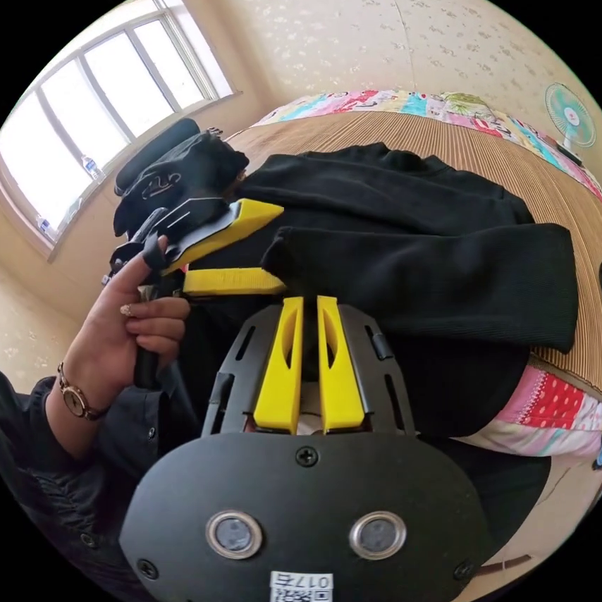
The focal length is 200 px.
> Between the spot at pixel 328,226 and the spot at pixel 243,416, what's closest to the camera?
The spot at pixel 243,416.
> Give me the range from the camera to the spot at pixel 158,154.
About 449 millimetres.
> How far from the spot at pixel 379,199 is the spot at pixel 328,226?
About 99 millimetres.
